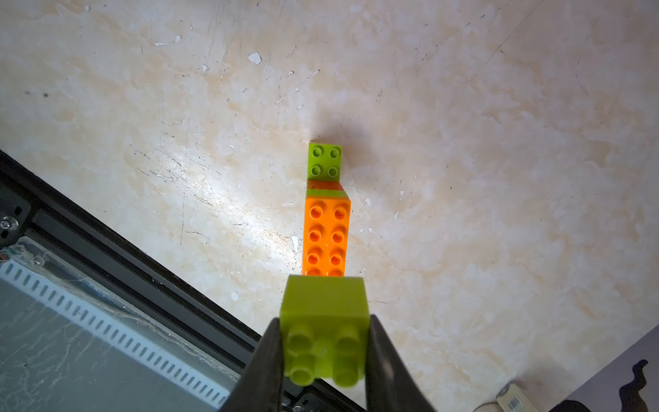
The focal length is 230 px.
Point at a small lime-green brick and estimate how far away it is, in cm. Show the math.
Location: (323, 316)
Opposite edges: (281, 330), (367, 331)
Span in the image = sqrt((367 - 281)**2 + (331 - 330)**2) = 86 px
Actual span ~ 3.2 cm
Distance = focal length * actual span / span in the image = 230 * 3.2 / 86 = 8.6 cm
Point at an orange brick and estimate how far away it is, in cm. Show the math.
Location: (326, 210)
Opposite edges: (304, 235), (347, 237)
Span in the image = sqrt((347 - 304)**2 + (237 - 235)**2) = 43 px
Actual span ~ 3.1 cm
Distance = focal length * actual span / span in the image = 230 * 3.1 / 43 = 16.6 cm
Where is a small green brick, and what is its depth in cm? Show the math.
Location: (323, 168)
Opposite edges: (308, 161), (340, 163)
Span in the image = sqrt((340 - 308)**2 + (163 - 161)**2) = 32 px
Actual span ~ 3.1 cm
Distance = focal length * actual span / span in the image = 230 * 3.1 / 32 = 22.3 cm
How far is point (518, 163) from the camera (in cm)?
28.7
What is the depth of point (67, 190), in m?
0.273
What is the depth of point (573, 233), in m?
0.312
